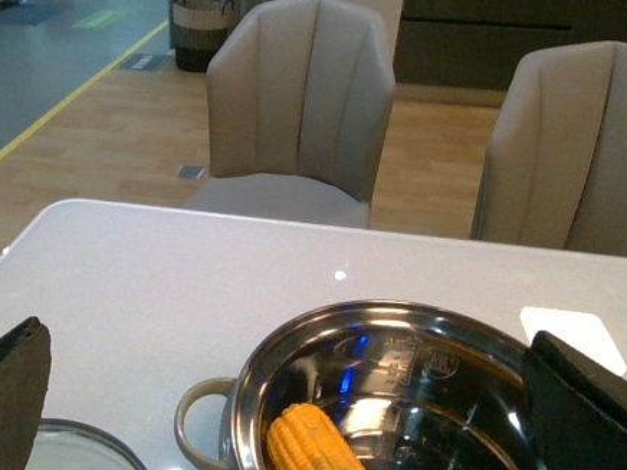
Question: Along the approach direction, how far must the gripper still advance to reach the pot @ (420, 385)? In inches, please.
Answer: 9.5 inches

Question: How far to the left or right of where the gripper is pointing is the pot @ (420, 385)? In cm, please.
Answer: right by 13.6 centimetres

